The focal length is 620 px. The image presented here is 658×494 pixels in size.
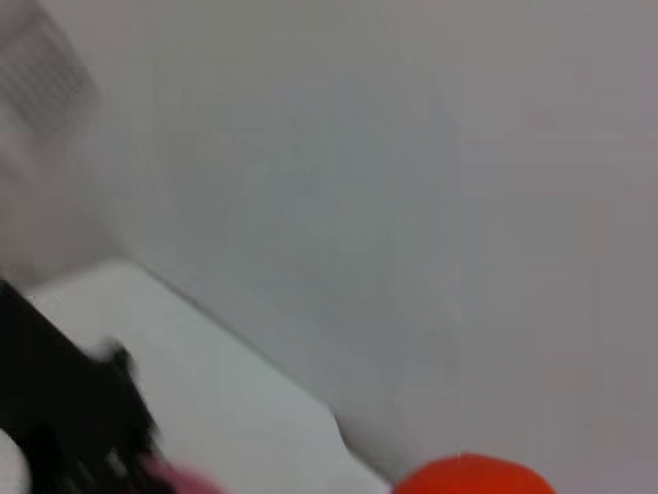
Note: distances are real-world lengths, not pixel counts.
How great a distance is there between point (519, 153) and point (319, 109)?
6.01 inches

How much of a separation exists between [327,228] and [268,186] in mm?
67

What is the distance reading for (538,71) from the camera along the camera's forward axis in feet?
1.13

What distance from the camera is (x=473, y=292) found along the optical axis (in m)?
0.43

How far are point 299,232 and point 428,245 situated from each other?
0.13 metres

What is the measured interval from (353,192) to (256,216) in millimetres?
123

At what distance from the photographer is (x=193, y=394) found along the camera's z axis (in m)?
0.60

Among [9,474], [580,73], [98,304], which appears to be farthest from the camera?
[98,304]

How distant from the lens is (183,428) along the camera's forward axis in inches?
22.06

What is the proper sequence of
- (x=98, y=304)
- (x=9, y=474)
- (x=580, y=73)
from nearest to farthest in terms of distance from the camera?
(x=580, y=73) < (x=9, y=474) < (x=98, y=304)

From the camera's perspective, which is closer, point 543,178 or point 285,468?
point 543,178

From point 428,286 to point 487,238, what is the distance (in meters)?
0.07

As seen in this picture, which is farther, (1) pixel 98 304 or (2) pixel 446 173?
(1) pixel 98 304

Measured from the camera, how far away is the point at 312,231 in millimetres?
511

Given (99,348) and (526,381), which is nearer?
(526,381)

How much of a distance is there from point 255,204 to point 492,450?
27.8 centimetres

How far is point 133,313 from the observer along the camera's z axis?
712 millimetres

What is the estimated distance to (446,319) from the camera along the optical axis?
1.489 feet

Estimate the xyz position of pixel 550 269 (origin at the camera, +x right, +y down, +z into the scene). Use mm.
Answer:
(133, 13, 388)

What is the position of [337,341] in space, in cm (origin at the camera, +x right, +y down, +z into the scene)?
(0.2, 8.1, 54.5)

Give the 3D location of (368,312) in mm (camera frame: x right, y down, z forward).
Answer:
(26, 52, 504)

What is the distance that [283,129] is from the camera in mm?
484

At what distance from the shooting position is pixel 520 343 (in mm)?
421
